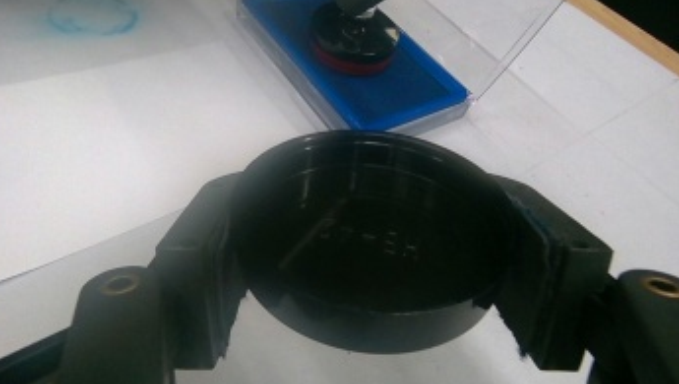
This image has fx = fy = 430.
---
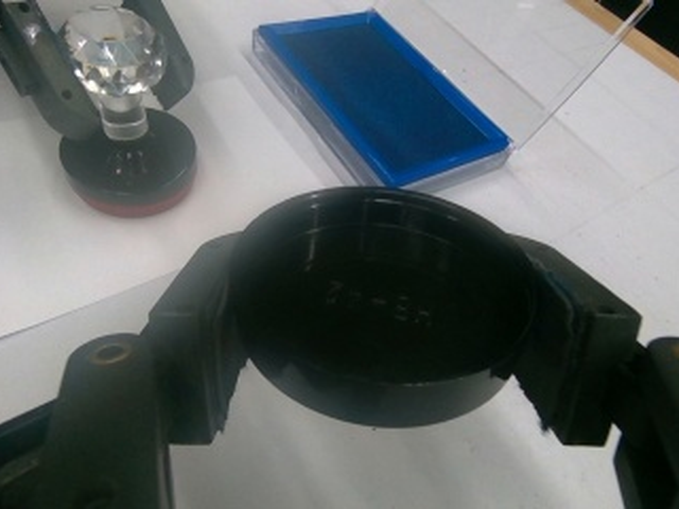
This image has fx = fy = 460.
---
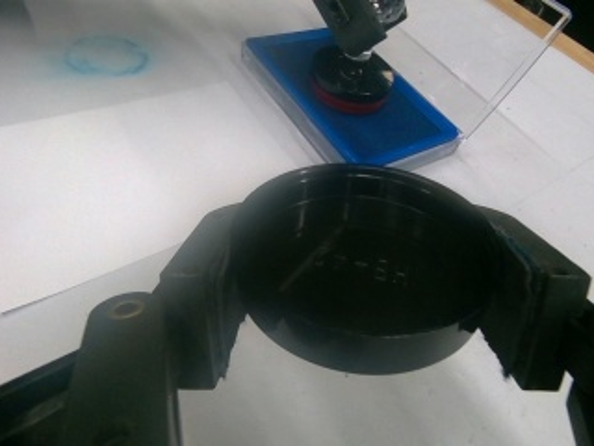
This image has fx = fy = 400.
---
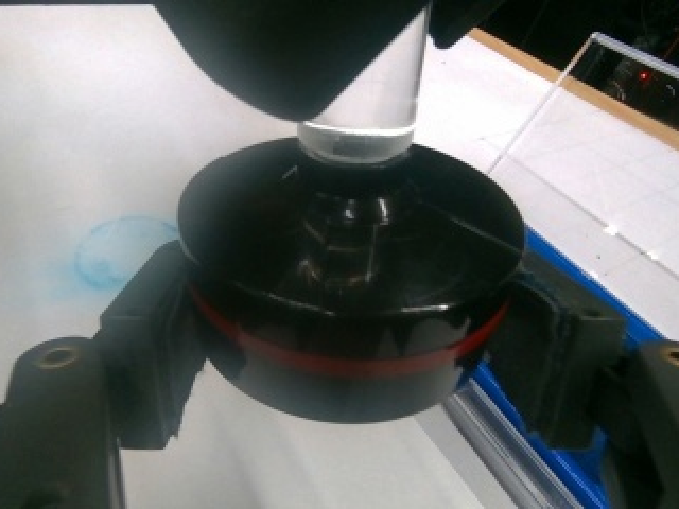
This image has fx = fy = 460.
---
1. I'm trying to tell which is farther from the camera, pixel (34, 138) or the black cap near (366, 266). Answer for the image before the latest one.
pixel (34, 138)
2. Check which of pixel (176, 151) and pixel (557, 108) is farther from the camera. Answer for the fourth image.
pixel (557, 108)
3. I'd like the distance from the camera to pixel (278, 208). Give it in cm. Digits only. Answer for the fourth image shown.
7.8
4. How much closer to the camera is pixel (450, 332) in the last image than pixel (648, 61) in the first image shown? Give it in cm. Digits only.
29.6
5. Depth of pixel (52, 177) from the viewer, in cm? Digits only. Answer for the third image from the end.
19.1
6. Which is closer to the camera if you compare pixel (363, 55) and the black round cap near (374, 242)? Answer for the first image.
black round cap near (374, 242)
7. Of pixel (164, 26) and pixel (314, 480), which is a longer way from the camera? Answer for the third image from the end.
pixel (164, 26)
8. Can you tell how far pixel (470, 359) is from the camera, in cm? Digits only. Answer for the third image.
17.4
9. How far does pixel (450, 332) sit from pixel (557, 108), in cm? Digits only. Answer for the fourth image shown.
37.6
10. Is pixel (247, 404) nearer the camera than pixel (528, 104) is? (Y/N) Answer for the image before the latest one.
Y
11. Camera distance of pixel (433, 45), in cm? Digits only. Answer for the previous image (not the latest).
34.5
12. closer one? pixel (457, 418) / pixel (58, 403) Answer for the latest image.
pixel (58, 403)
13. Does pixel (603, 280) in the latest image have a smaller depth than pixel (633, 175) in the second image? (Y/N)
Y
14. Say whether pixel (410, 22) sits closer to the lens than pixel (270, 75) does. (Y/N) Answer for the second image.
N
